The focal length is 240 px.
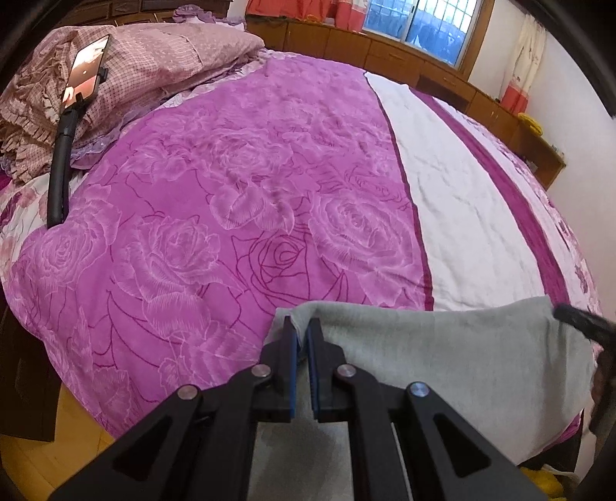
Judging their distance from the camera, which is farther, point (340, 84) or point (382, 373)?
point (340, 84)

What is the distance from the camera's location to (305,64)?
2.366 feet

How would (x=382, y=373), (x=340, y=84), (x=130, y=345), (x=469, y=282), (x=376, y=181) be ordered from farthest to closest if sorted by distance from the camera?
(x=340, y=84) → (x=376, y=181) → (x=469, y=282) → (x=382, y=373) → (x=130, y=345)

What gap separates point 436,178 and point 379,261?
23.9cm

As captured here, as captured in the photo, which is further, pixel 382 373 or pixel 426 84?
pixel 426 84

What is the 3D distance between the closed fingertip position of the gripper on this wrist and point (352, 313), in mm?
33

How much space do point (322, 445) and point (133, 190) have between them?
9.54 inches

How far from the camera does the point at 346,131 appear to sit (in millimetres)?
339

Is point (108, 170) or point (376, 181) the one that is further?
point (376, 181)

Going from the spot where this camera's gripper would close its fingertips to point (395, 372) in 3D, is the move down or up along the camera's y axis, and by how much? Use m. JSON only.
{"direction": "down", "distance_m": 0.033}

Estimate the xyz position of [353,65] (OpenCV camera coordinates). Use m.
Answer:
(0.499, -1.771, 1.520)

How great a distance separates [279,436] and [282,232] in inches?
5.44

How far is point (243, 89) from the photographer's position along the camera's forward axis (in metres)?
0.41

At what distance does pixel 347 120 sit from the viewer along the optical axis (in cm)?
37.2

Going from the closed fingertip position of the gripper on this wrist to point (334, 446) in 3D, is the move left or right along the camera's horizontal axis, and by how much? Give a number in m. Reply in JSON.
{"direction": "right", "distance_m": 0.020}

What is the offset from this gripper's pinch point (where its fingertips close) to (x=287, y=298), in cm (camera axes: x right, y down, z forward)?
(-0.6, -1.2, 1.7)

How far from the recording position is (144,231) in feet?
0.47

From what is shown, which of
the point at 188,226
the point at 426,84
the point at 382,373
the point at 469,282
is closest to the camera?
the point at 382,373

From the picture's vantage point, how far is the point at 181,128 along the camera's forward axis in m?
0.26

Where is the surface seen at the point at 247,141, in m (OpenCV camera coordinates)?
(-0.061, -0.148, 0.257)

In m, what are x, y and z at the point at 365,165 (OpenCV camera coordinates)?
(0.088, -0.127, 0.279)

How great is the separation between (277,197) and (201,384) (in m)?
0.16

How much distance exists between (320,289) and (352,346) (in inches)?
1.72

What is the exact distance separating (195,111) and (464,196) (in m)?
0.46

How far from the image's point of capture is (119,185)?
0.17m

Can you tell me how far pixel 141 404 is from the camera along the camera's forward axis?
88 millimetres

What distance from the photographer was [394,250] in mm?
190
